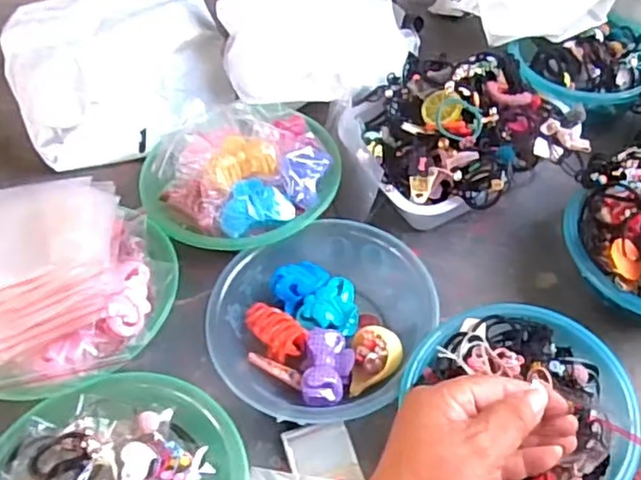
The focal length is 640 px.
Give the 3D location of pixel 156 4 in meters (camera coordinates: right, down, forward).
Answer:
(-0.241, -0.354, 1.005)

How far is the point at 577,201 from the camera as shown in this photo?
2.380ft

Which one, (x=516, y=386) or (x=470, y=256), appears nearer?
(x=516, y=386)

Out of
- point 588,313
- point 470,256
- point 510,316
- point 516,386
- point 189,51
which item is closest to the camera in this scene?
point 516,386

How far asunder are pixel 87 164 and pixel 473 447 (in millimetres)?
764

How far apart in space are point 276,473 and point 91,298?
246 mm

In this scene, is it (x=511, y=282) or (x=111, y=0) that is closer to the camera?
(x=511, y=282)

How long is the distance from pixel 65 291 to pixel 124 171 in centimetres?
33.4

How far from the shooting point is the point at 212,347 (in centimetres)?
67.7

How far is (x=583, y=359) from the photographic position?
0.62 m

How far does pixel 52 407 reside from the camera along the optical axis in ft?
2.13

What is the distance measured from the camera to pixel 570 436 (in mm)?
335

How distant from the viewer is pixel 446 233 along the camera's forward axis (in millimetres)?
823

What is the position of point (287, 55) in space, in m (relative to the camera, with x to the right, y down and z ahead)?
(-0.044, -0.269, 0.945)

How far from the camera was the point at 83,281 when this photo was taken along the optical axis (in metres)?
0.62

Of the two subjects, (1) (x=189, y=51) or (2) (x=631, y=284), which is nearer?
(2) (x=631, y=284)

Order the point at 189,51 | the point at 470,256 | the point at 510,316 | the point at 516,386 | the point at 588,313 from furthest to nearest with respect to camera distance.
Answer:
the point at 189,51 → the point at 470,256 → the point at 588,313 → the point at 510,316 → the point at 516,386

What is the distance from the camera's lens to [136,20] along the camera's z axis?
96.8 centimetres

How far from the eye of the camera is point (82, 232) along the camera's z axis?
69.5cm

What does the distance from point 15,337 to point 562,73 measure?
2.437ft

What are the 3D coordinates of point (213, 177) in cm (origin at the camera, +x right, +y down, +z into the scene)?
(-11.9, -7.2, 75.5)

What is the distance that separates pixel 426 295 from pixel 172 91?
0.51 m

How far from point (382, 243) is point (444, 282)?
0.377 ft
